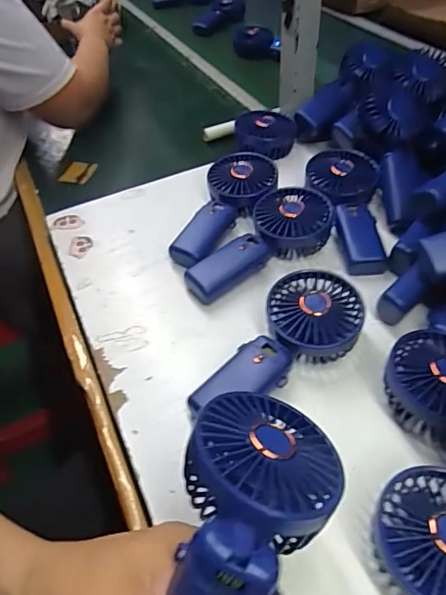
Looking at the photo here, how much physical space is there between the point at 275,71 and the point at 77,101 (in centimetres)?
48.0

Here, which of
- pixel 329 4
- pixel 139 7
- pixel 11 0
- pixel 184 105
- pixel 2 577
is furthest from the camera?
pixel 139 7

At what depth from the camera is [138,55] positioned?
1.05 metres

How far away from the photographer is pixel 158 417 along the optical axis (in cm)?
40.9

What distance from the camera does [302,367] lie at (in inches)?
17.32

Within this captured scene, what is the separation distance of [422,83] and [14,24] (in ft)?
1.81

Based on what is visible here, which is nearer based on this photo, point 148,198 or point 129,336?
point 129,336

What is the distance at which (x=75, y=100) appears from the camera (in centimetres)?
70.9

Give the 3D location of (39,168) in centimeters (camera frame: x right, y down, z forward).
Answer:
(-31.0, -21.8, 77.7)

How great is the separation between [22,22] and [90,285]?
0.40m

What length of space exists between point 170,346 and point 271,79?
0.76 metres

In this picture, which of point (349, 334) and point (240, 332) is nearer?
point (349, 334)

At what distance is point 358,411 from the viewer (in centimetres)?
41.1

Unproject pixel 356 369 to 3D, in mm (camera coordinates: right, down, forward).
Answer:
(119, 63, 434)

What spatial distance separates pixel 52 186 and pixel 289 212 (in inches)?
18.02

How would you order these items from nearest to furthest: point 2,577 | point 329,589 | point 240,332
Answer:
1. point 2,577
2. point 329,589
3. point 240,332

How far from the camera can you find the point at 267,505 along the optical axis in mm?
235

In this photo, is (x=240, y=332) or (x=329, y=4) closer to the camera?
(x=240, y=332)

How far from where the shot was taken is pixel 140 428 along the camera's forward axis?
0.41 m

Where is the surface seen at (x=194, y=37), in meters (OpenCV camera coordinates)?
(-0.073, -0.661, 1.150)

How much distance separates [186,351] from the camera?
45.3 cm

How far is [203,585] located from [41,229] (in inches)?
20.06

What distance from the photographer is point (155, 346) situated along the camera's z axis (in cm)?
46.2
